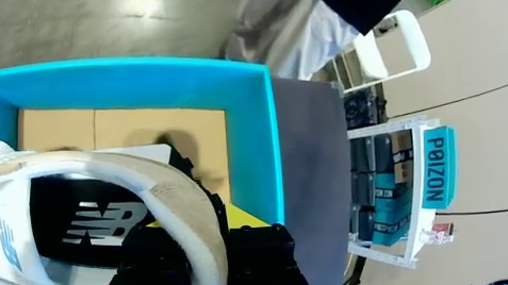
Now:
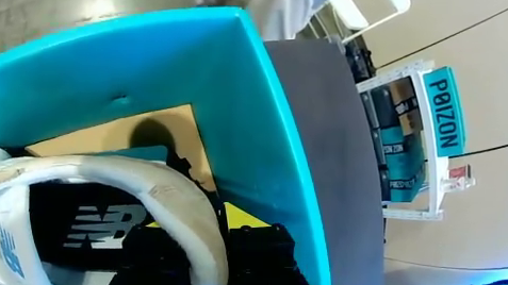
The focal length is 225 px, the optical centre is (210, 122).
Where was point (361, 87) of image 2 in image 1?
[366, 132]
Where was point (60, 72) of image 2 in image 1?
[175, 76]
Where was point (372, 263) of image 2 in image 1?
[332, 270]
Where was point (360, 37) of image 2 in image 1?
[379, 85]
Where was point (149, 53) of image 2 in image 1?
[218, 79]
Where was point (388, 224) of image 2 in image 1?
[366, 266]
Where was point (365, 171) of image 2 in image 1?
[338, 190]
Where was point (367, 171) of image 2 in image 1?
[340, 191]
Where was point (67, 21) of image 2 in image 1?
[120, 13]
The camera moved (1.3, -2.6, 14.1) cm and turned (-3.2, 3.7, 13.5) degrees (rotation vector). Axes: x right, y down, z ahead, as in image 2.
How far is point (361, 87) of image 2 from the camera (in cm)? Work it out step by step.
Same point in image 1: (366, 132)
Lens distortion: too large to triangulate
Depth ≈ 103.5 cm
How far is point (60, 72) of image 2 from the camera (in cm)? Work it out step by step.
Same point in image 1: (175, 76)
Lens distortion: too large to triangulate
Depth ≈ 9.9 cm
